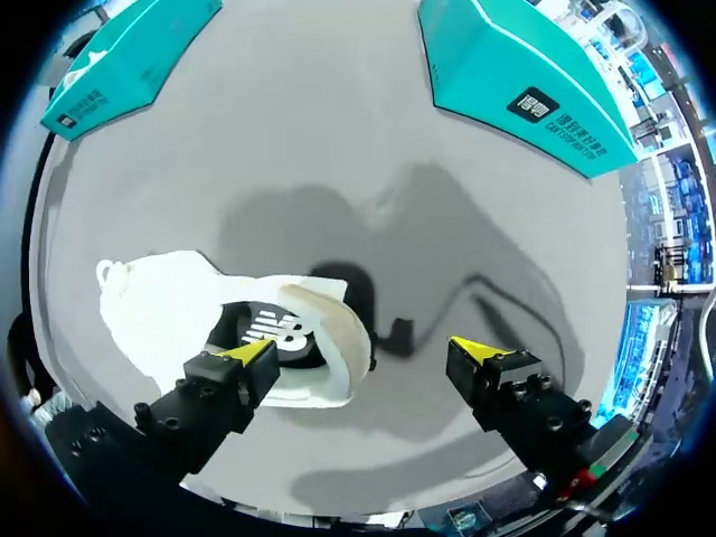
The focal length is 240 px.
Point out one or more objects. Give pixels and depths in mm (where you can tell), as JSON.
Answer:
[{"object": "heel collar", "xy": [341, 324]}, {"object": "dark insole", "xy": [272, 324], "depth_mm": 187}]

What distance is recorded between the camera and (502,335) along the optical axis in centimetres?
24.1

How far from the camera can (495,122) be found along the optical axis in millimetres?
240

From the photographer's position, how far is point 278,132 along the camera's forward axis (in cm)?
21.6

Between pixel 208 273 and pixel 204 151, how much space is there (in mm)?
138

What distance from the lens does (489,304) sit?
0.786 ft

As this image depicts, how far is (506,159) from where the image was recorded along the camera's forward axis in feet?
0.828

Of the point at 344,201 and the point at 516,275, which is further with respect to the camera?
the point at 516,275

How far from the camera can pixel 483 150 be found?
0.248 metres

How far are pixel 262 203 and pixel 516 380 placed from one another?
0.770 ft

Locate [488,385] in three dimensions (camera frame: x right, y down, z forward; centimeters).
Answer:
(4.8, 4.9, 7.1)

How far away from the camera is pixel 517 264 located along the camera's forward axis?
24.7cm

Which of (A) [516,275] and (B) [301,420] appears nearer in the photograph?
(B) [301,420]

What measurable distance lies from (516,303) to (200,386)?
30.8cm

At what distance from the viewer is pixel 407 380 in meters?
0.224

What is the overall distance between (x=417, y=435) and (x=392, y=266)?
8.33 inches

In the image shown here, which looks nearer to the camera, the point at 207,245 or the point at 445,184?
the point at 207,245

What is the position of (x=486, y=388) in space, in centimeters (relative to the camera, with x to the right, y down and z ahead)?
(4.7, 5.1, 7.2)
